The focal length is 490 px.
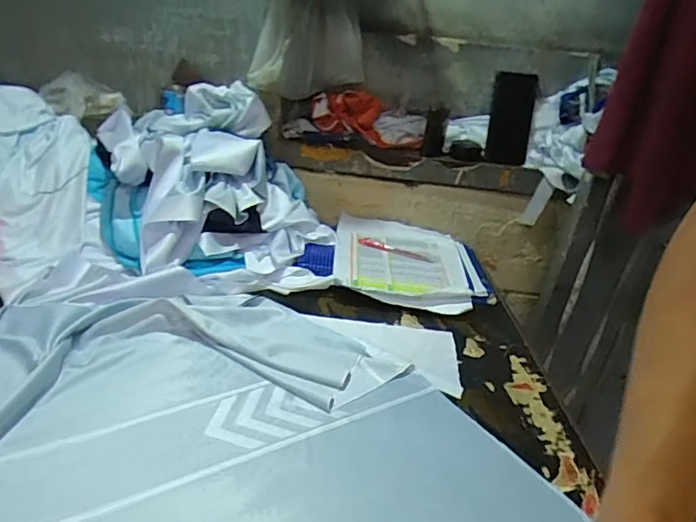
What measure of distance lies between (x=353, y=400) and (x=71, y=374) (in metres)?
0.319

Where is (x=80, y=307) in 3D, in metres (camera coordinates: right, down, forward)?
(-0.348, 0.060, 0.617)

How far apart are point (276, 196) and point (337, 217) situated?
176 millimetres

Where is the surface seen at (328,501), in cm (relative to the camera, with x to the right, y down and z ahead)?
(-1.8, 21.4, 44.1)

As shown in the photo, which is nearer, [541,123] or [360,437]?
[360,437]

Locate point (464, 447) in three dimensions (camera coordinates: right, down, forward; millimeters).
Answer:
(120, 195, 528)

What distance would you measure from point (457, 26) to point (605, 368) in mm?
724

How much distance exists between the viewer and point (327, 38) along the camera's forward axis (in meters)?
0.944

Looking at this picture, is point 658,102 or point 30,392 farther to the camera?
point 658,102

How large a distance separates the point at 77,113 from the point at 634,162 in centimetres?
96.5

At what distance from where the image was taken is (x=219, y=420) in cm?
50.7

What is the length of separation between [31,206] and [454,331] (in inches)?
26.64

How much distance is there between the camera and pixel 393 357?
2.101ft

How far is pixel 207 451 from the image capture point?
0.470m

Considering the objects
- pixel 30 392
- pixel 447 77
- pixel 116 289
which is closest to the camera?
pixel 30 392

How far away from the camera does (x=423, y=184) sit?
96.4 cm

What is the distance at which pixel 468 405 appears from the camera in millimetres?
587

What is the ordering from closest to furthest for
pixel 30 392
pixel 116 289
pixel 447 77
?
pixel 30 392, pixel 116 289, pixel 447 77

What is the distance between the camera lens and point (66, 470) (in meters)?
0.420

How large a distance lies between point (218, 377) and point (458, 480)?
27.8 cm

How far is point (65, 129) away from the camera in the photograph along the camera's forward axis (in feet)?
2.710

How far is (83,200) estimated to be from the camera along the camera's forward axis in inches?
30.43
